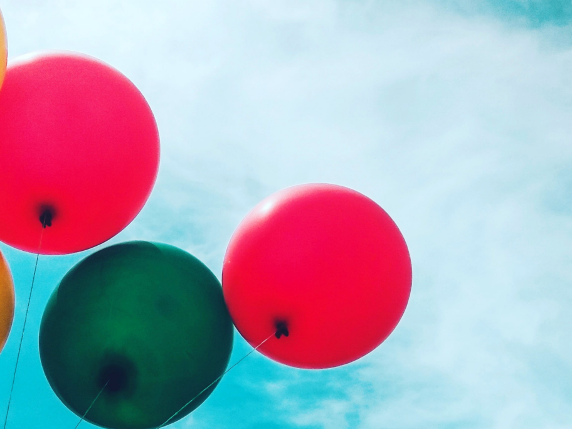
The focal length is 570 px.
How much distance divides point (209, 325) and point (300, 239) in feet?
2.43

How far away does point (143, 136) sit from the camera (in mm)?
3255

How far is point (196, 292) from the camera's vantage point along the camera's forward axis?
3.29 meters

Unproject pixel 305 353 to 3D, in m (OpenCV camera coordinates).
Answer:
(0.11, 0.81, 3.32)

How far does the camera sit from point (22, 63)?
3148 mm

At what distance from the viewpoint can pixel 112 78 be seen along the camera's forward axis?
3225 millimetres

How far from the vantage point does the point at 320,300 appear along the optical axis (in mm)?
3048

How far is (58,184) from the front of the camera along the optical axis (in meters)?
2.89

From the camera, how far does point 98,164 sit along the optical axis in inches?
117

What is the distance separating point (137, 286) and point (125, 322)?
0.70 ft

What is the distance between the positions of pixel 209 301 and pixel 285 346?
1.70 feet

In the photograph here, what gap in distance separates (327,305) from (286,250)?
0.37 m

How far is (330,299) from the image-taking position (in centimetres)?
306

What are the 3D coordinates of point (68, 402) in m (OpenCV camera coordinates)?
(-1.27, 1.10, 3.24)

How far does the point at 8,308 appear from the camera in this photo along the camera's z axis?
10.3 feet

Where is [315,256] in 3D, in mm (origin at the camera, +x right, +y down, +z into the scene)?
(160, 225, 3060)

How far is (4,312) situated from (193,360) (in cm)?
109

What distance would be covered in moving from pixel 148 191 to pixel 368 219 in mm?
1346
